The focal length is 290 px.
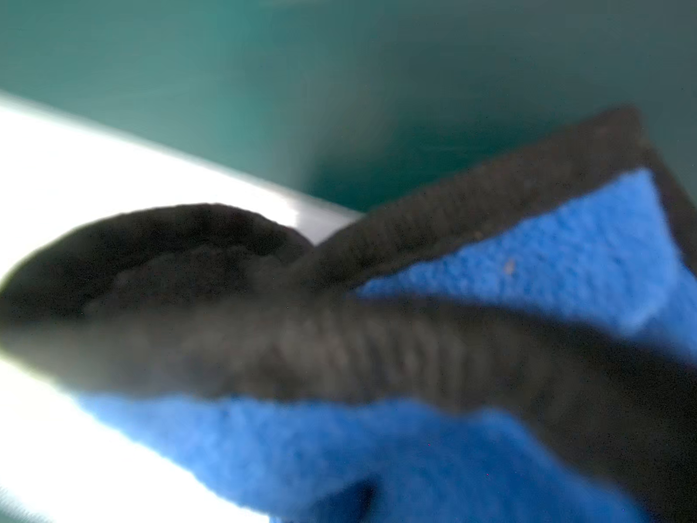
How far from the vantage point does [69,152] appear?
10.6 centimetres

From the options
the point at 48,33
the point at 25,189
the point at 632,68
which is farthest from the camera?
the point at 25,189

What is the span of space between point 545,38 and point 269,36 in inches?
2.82

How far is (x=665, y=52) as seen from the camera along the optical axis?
0.069 metres

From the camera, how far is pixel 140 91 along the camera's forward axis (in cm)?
9.3

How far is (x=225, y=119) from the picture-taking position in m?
0.092

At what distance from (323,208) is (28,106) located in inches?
4.41

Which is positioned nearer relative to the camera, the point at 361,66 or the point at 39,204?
the point at 361,66

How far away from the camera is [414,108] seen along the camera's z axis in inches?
3.24

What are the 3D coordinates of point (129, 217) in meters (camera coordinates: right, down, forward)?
(-0.057, -0.011, 0.076)

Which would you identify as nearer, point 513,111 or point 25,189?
point 513,111

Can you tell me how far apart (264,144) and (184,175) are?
0.104 ft

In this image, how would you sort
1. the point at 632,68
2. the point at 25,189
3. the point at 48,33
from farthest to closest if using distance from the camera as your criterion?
the point at 25,189 > the point at 48,33 > the point at 632,68

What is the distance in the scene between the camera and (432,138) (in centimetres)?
8.4

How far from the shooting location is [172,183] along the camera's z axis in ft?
0.335

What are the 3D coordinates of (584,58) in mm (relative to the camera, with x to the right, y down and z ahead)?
(58, -46, 72)

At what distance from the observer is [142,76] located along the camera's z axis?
0.092 m

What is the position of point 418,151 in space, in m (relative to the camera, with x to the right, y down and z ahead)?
(0.020, -0.030, 0.086)

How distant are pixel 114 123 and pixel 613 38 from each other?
146 mm

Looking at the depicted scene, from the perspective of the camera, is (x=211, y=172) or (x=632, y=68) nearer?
(x=632, y=68)

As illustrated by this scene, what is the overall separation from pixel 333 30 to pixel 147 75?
6.1 cm

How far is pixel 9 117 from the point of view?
10.5 cm

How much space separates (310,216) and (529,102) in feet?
0.224
